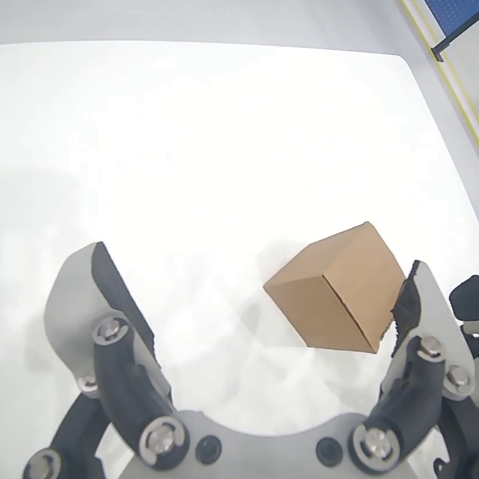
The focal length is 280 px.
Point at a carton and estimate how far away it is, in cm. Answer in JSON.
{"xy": [335, 294], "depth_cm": 20.7}
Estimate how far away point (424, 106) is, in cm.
57.5
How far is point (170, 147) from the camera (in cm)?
24.7
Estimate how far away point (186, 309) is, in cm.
22.5
